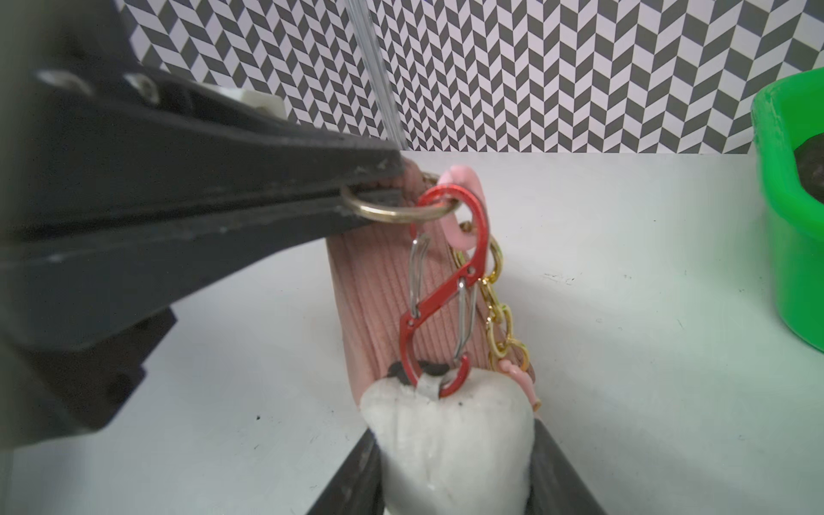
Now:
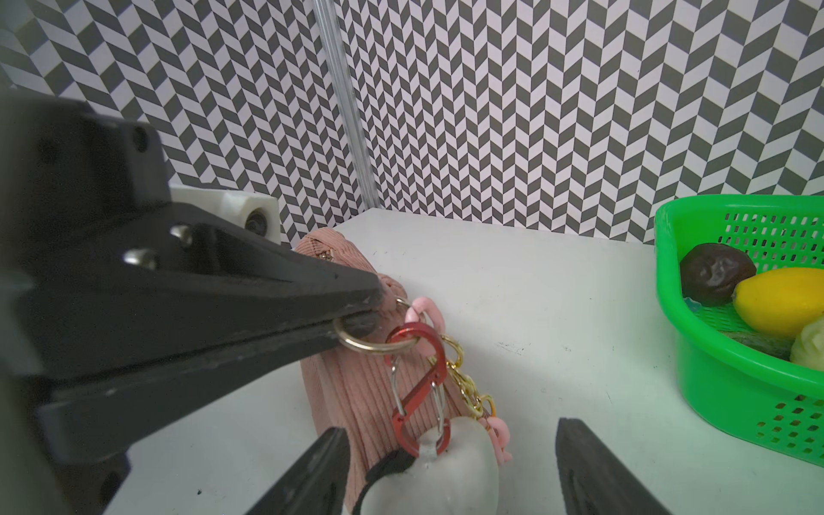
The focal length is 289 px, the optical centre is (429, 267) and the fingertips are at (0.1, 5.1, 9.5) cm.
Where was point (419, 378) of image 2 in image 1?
[444, 278]
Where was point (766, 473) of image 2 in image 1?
out of view
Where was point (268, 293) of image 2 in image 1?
[247, 138]
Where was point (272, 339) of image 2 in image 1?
[264, 209]
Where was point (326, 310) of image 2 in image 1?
[330, 175]
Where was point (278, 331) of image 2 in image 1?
[270, 197]
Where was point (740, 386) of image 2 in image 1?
out of view
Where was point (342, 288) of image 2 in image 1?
[348, 145]
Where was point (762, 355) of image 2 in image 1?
out of view
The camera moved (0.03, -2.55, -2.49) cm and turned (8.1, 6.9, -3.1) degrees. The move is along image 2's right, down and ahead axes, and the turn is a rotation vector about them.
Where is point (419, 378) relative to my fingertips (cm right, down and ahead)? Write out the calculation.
In image 1: (444, 278)
Lens distortion: small, but non-square pixels can throw off triangulation
Depth by eye ≈ 11.8 cm
Right of the camera ≈ -0.4 cm
Down from the camera ≈ 4.2 cm
From the fingertips = (right, down, depth) - fingertips = (-0.4, 4.2, 11.8) - (0.1, 5.1, 9.5) = (-0.5, -0.9, 2.3) cm
Would closing now pinch that exact spot? no
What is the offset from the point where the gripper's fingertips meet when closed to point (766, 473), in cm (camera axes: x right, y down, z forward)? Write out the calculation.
In image 1: out of view, so can't triangulate
Depth by eye ≈ 18.9 cm
Right of the camera ≈ 22.3 cm
Down from the camera ≈ 12.7 cm
From the fingertips = (right, down, depth) - fingertips = (22.3, 12.7, 18.9) - (0.1, 5.1, 9.5) = (22.2, 7.6, 9.4) cm
Would closing now pinch that exact spot? no
